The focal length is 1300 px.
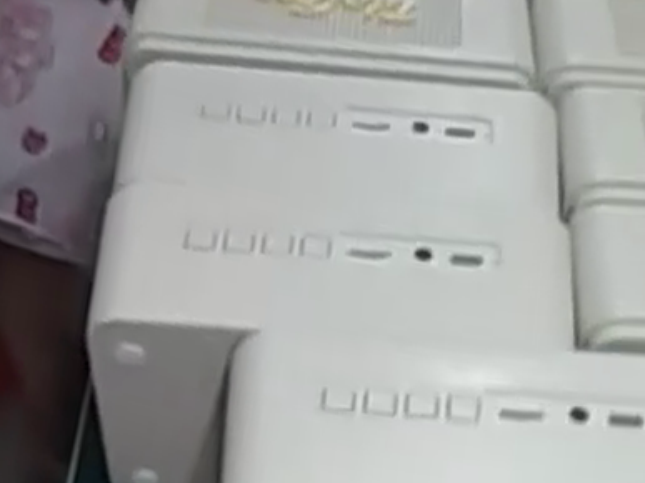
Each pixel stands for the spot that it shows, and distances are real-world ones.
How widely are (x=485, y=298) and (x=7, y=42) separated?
0.54m

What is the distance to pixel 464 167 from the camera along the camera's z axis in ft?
1.32

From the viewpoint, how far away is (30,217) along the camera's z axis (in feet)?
2.81

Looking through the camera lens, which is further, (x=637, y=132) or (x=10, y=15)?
(x=10, y=15)

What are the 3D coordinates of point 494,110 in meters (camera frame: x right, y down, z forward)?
(0.055, -0.042, 0.420)

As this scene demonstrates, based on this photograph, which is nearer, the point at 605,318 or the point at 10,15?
the point at 605,318

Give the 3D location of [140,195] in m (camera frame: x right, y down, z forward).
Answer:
(-0.053, -0.013, 0.384)

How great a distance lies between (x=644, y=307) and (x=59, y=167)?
53.4cm

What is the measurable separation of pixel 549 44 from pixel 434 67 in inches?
1.82

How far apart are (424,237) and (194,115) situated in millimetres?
84

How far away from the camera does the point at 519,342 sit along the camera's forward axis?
35.8 centimetres

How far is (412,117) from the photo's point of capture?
415mm

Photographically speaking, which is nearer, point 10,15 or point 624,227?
point 624,227

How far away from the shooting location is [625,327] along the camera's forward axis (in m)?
0.36

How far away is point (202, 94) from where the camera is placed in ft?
1.37

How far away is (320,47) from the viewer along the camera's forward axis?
0.44 metres

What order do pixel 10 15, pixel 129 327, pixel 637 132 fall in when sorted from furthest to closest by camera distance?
pixel 10 15 > pixel 637 132 > pixel 129 327

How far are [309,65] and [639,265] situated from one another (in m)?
0.13

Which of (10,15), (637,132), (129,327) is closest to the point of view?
(129,327)

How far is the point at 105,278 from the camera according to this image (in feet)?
1.20

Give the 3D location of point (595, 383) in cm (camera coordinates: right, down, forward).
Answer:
(7.5, 3.9, 35.1)

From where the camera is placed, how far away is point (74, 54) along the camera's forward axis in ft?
2.74
